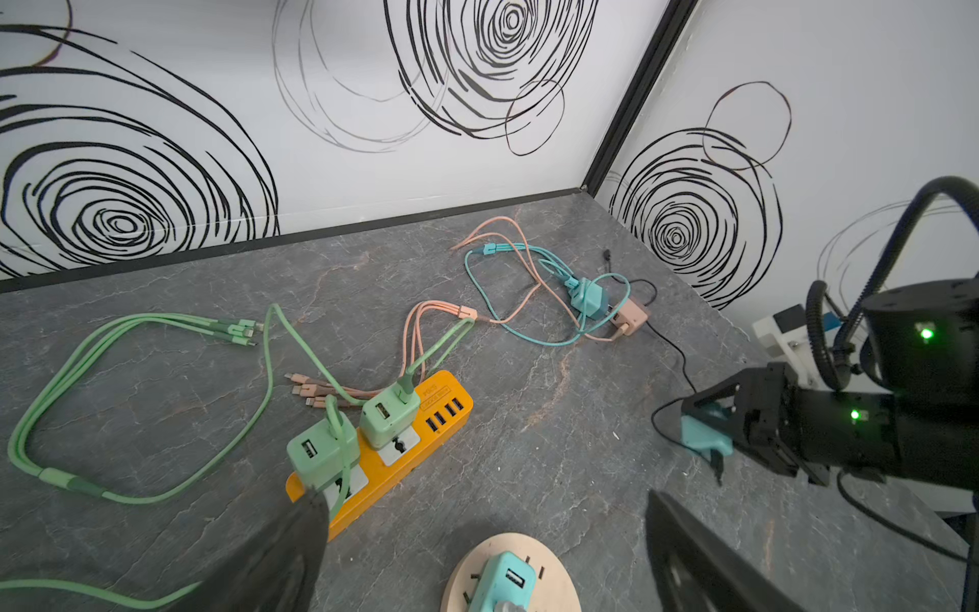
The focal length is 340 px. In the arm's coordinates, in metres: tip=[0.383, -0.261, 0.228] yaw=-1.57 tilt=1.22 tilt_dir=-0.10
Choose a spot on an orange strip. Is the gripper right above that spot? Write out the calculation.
Orange strip: at (418, 440)
Spot straight below the gripper: (405, 595)
Error right in the image ≈ -0.005 m (as if seen from straight overhead; perspective puts the point's pixel right of the landing spot)
Error up in the image ≈ 0.096 m
Image right, in the arm's axes = (cos(yaw), sin(yaw)) = (cos(-1.57), sin(-1.57)) = (0.001, -1.000)
Image up, in the arm's axes = (-sin(yaw), cos(yaw)) = (1.000, 0.001)
Move = error right · image right + error up · image up = -0.005 · (0.001, -1.000) + 0.096 · (1.000, 0.001) = (0.096, 0.005) m
New position = tip + move = (0.383, -0.261) + (0.096, 0.005) = (0.479, -0.256) m
Length of the move = √(0.096² + 0.005²) = 0.096 m
Lined up (within 0.02 m)? 0.096 ≥ 0.02, so no
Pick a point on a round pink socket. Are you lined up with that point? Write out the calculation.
Round pink socket: at (551, 578)
Spot straight below the gripper: (405, 595)
Error right in the image ≈ 0.105 m
Error up in the image ≈ 0.008 m
Image right, in the arm's axes = (cos(yaw), sin(yaw)) = (cos(-1.57), sin(-1.57)) = (0.001, -1.000)
Image up, in the arm's axes = (-sin(yaw), cos(yaw)) = (1.000, 0.001)
Move = error right · image right + error up · image up = 0.105 · (0.001, -1.000) + 0.008 · (1.000, 0.001) = (0.008, -0.105) m
New position = tip + move = (0.383, -0.261) + (0.008, -0.105) = (0.391, -0.366) m
Length of the move = √(0.008² + (-0.105)²) = 0.105 m
Lined up (within 0.02 m)? 0.105 ≥ 0.02, so no
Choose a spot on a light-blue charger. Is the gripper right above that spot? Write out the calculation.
Light-blue charger: at (504, 580)
Spot straight below the gripper: (405, 595)
Error right in the image ≈ 0.054 m
Error up in the image ≈ 0.001 m
Image right, in the arm's axes = (cos(yaw), sin(yaw)) = (cos(-1.57), sin(-1.57)) = (0.001, -1.000)
Image up, in the arm's axes = (-sin(yaw), cos(yaw)) = (1.000, 0.001)
Move = error right · image right + error up · image up = 0.054 · (0.001, -1.000) + 0.001 · (1.000, 0.001) = (0.001, -0.054) m
New position = tip + move = (0.383, -0.261) + (0.001, -0.054) = (0.384, -0.315) m
Length of the move = √(0.001² + (-0.054)²) = 0.054 m
Lined up (within 0.02 m)? 0.054 ≥ 0.02, so no
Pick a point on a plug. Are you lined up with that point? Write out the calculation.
Plug: at (701, 435)
Spot straight below the gripper: (405, 595)
Error right in the image ≈ 0.277 m
Error up in the image ≈ 0.119 m
Image right, in the arm's axes = (cos(yaw), sin(yaw)) = (cos(-1.57), sin(-1.57)) = (0.001, -1.000)
Image up, in the arm's axes = (-sin(yaw), cos(yaw)) = (1.000, 0.001)
Move = error right · image right + error up · image up = 0.277 · (0.001, -1.000) + 0.119 · (1.000, 0.001) = (0.119, -0.277) m
New position = tip + move = (0.383, -0.261) + (0.119, -0.277) = (0.502, -0.538) m
Length of the move = √(0.119² + (-0.277)²) = 0.301 m
Lined up (within 0.02 m)? 0.301 ≥ 0.02, so no
